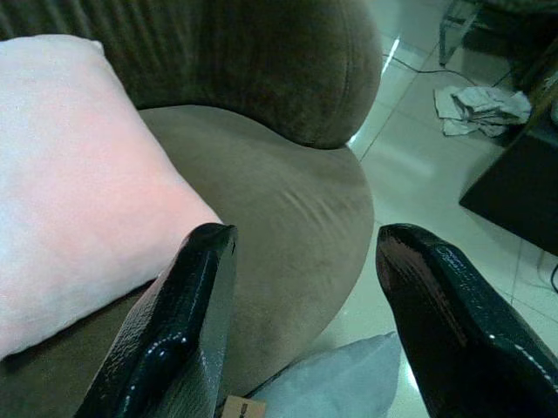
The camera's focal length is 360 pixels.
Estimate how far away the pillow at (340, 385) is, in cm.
43.0
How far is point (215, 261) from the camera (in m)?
0.073
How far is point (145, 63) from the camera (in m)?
0.565
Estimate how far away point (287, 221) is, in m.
0.489
